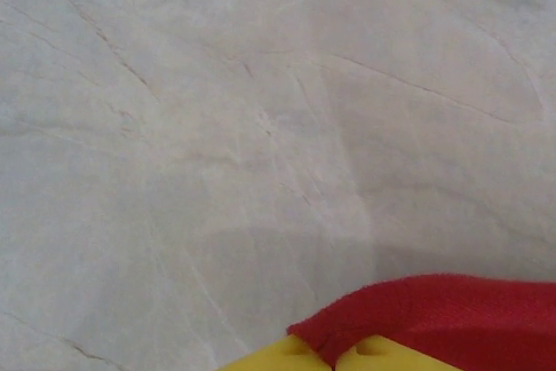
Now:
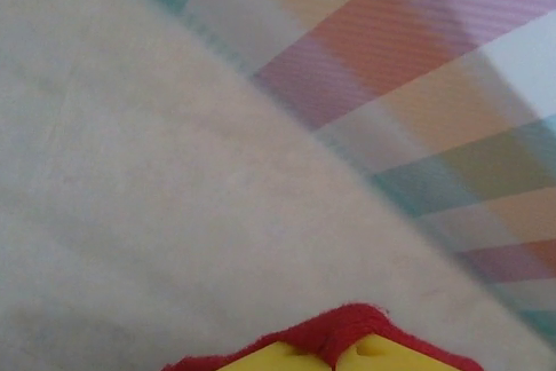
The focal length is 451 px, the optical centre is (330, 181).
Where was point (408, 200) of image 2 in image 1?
out of view
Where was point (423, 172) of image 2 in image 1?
out of view
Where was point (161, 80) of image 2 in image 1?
out of view
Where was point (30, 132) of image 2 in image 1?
out of view
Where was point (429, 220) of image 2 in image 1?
out of view
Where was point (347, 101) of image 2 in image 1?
out of view
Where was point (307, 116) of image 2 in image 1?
out of view
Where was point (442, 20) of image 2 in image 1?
out of view
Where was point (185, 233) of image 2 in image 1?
out of view
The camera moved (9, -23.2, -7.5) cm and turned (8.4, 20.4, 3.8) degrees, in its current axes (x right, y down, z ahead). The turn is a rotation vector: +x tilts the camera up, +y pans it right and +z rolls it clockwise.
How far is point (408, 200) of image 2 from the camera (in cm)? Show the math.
Same point in image 1: out of view, so can't triangulate
Depth by eye ≈ 53.6 cm
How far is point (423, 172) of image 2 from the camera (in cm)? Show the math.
Same point in image 1: out of view, so can't triangulate
Depth by eye ≈ 48.3 cm
